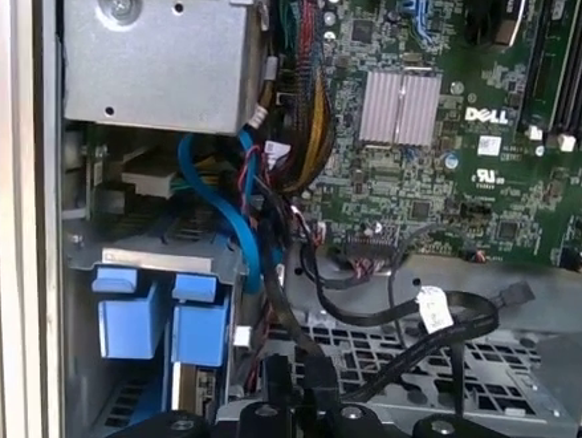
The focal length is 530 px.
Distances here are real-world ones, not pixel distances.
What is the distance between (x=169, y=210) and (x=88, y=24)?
10.9 centimetres

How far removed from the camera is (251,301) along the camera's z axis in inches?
10.94

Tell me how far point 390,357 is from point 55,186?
23.5 cm

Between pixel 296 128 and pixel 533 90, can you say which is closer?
pixel 296 128

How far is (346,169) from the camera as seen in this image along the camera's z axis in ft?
1.09

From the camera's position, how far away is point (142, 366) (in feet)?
1.07

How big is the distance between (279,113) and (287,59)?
3.2 centimetres

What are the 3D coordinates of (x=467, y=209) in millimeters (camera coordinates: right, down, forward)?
(111, -6, 339)

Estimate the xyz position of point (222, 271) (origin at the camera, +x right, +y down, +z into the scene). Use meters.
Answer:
(-0.028, 0.021, 0.211)

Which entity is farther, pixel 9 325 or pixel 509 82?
pixel 9 325

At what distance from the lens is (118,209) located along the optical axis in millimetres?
214

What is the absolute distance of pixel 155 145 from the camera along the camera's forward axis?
26.8 centimetres

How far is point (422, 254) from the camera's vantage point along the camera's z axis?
0.35 meters

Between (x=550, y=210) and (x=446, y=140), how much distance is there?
84 mm

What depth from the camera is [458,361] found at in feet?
0.96

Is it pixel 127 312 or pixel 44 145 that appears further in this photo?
pixel 127 312

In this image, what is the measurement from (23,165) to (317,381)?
300 mm

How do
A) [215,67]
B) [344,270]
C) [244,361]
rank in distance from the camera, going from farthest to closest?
[344,270] → [244,361] → [215,67]

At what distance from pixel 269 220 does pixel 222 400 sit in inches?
3.50

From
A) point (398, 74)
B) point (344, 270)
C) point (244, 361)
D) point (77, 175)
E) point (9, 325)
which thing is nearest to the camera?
point (77, 175)

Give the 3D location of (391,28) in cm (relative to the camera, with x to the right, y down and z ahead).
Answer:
(5.9, -11.2, 31.0)

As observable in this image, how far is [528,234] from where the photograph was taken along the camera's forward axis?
1.142 feet

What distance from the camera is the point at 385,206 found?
0.34 meters
